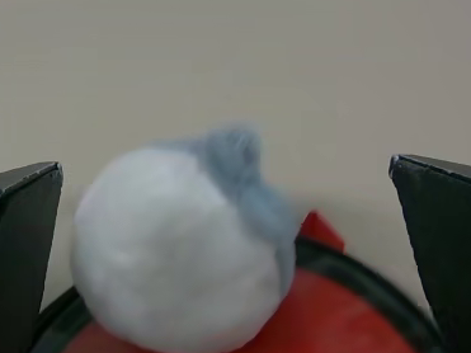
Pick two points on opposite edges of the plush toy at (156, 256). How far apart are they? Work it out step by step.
Real size ≈ 7.4 cm
Edge pixels: (74, 275), (298, 224)
Apparent size = sqrt((298 - 74)^2 + (275 - 224)^2) = 230 px
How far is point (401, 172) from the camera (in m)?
0.098
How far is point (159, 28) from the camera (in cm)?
43.6
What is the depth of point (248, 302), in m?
0.152
